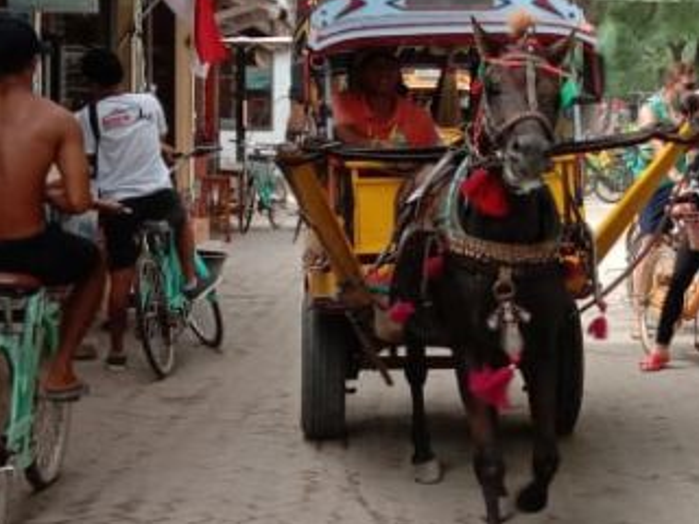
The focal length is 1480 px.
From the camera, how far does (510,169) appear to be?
5103 mm

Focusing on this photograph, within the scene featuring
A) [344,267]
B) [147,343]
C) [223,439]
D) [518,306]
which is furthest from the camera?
[147,343]

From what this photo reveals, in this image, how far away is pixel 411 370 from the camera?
684cm

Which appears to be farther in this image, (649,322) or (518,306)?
(649,322)

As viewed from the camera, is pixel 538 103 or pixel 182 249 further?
pixel 182 249

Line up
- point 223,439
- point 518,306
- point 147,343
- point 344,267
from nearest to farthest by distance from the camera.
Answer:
1. point 518,306
2. point 344,267
3. point 223,439
4. point 147,343

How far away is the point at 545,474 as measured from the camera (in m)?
5.56

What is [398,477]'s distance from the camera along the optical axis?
6922mm

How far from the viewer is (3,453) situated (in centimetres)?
553

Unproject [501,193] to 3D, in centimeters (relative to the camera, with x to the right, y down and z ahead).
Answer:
(54, -25, 534)

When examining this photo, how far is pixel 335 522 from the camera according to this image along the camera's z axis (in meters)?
6.16

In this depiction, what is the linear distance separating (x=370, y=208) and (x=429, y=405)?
1.99 m

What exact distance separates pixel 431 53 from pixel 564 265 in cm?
300

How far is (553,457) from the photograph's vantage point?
18.1ft

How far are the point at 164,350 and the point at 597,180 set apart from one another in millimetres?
15114

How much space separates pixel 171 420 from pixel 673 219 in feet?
11.7

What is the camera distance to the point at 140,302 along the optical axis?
9.54 metres

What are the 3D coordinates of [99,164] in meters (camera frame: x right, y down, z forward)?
(-1.52, -0.61, 9.63)

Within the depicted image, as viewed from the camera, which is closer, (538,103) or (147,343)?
(538,103)

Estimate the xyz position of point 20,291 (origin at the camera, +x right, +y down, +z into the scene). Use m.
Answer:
(-1.16, 0.10, 5.69)

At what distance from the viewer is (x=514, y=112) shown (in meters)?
5.24

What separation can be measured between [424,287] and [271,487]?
150 cm

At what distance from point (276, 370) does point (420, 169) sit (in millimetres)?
3551
